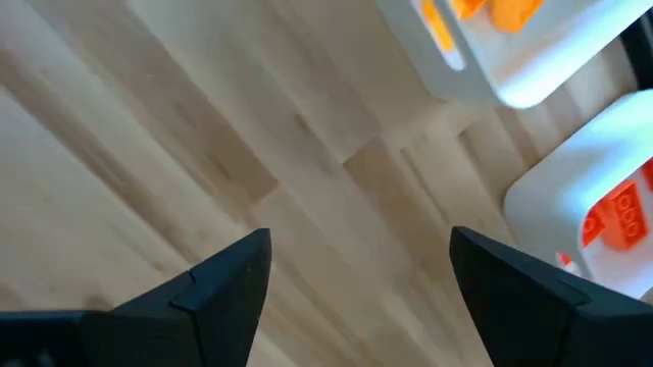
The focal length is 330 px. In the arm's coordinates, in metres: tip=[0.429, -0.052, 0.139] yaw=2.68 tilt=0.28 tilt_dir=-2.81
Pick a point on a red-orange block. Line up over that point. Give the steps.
Red-orange block: at (622, 210)
Where the gripper would land: (307, 178)
Gap right in the image ≈ 0.292 m
Gap up in the image ≈ -0.036 m
Image right, in the arm's axes = (cos(yaw), sin(yaw)) = (cos(2.68), sin(2.68)) = (-0.895, 0.445)
Image up, in the arm's axes = (-sin(yaw), cos(yaw)) = (-0.445, -0.895)
Move = gap right × image right + gap up × image up = 0.292 × (-0.895, 0.445) + (-0.036) × (-0.445, -0.895) = (-0.245, 0.162) m
Goal = tip + move = (0.429, -0.052) + (-0.245, 0.162) = (0.184, 0.110) m
Length of the move = √((-0.245)² + 0.162²) = 0.294 m
Lined up already (within 0.02 m)? 0.294 ≥ 0.02, so no
